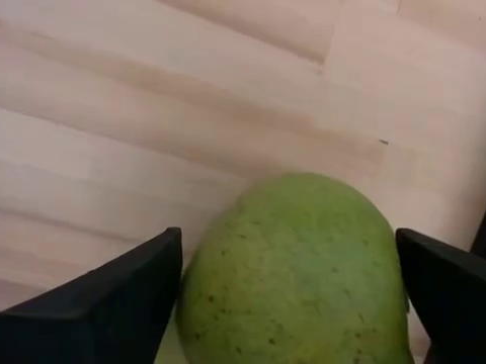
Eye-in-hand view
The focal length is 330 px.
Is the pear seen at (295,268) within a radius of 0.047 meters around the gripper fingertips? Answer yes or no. Yes.
